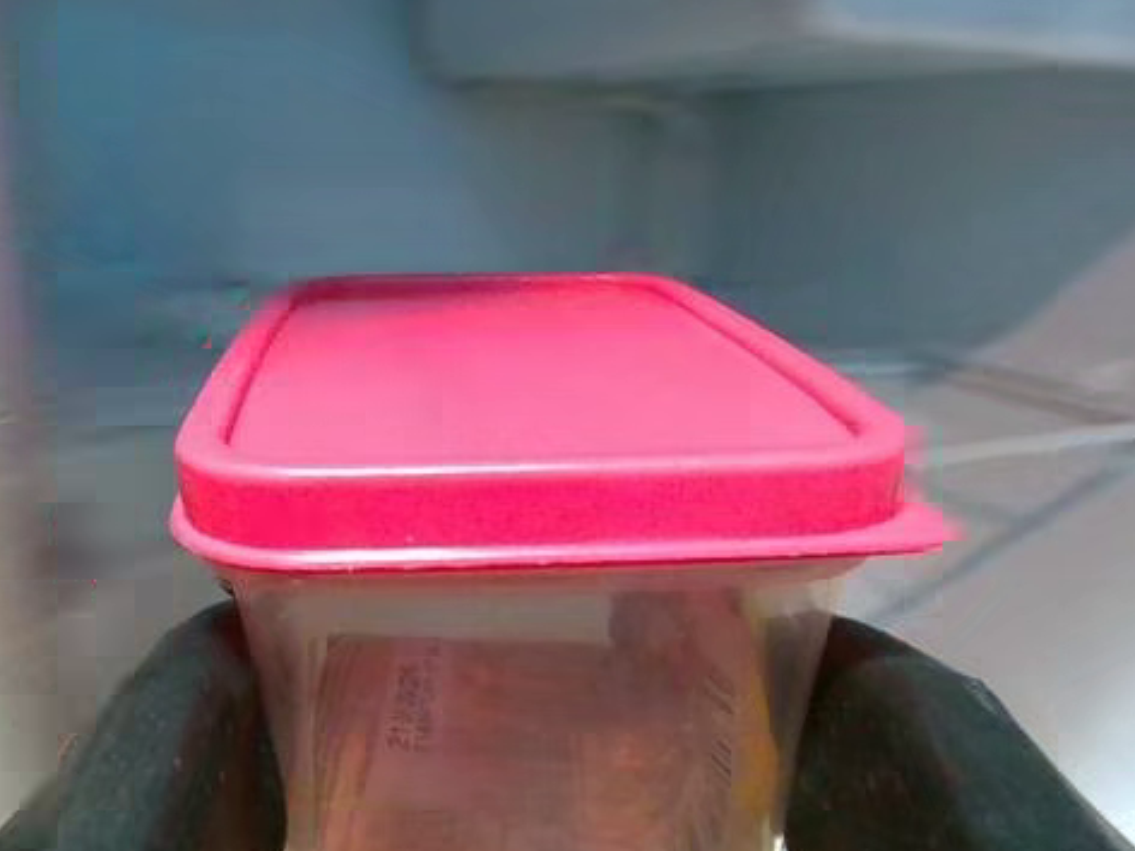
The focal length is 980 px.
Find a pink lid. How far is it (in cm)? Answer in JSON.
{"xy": [390, 421], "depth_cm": 8.5}
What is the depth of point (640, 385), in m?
0.10
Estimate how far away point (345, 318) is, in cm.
13.0
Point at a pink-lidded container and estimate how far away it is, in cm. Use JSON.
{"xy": [535, 527], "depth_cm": 7.3}
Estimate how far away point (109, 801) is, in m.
0.07
